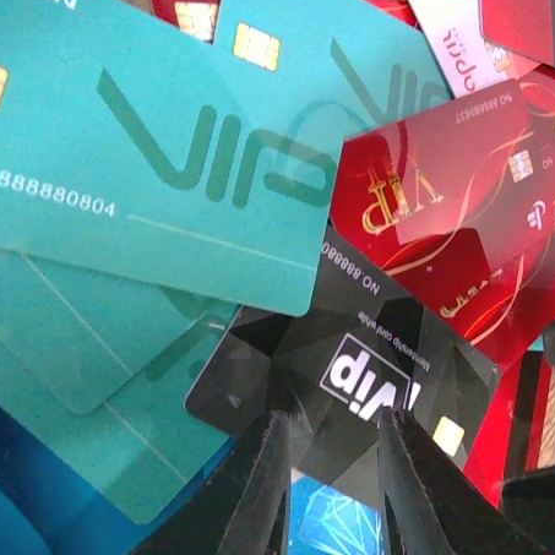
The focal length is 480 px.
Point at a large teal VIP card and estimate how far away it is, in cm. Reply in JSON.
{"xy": [108, 143], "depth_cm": 9.4}
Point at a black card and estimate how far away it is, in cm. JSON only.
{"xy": [366, 349], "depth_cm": 12.7}
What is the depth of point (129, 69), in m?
0.097
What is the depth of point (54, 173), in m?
0.089
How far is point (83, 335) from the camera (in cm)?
9.1
